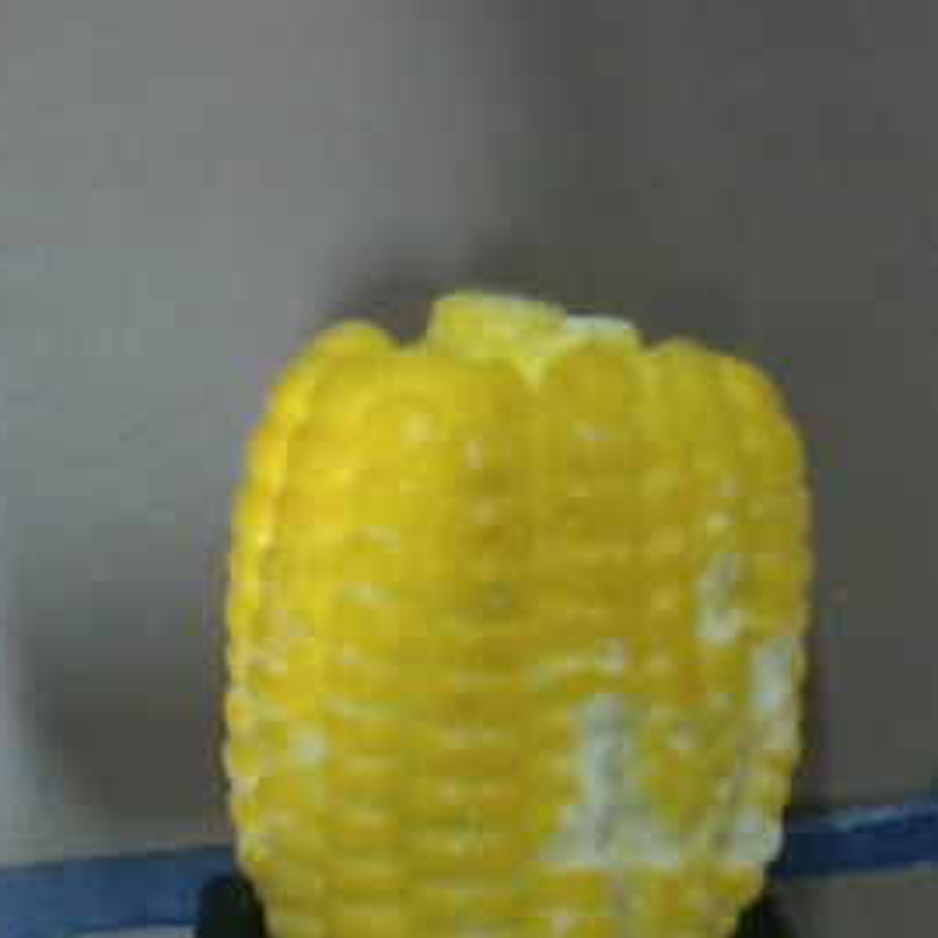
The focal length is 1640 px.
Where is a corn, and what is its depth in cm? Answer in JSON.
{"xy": [519, 575], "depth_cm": 13.0}
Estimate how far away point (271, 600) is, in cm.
13.9
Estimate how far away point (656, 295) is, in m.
0.17
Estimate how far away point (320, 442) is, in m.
0.14
